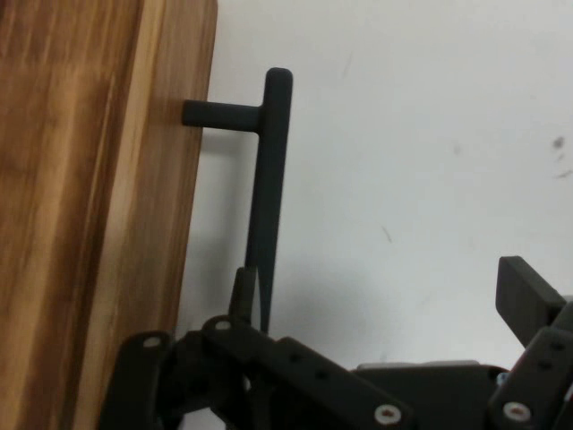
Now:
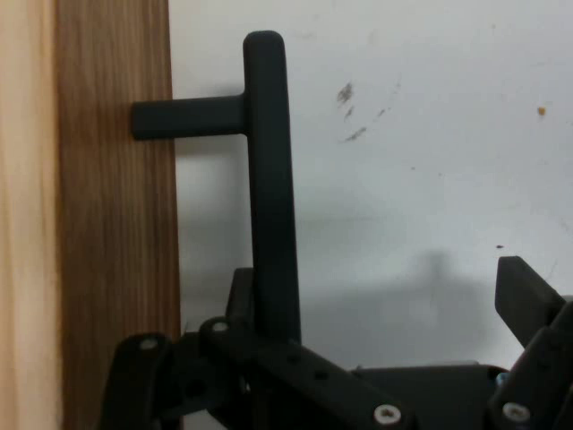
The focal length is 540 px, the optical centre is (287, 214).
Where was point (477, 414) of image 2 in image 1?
on the gripper
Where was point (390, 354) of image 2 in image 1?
out of view
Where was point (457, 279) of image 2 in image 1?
out of view
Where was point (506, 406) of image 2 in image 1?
on the gripper
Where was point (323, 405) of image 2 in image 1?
on the gripper
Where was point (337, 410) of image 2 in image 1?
on the gripper
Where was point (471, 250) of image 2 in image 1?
out of view
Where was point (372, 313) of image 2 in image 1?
out of view
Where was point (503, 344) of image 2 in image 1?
out of view
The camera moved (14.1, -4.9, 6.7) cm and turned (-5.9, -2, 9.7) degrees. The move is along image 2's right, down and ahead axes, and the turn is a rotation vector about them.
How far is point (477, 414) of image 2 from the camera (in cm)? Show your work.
Same point in image 1: it moves with the camera, so can't triangulate
Estimated depth: about 10.3 cm
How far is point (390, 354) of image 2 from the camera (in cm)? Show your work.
Same point in image 1: out of view, so can't triangulate
Estimated depth: about 23.3 cm
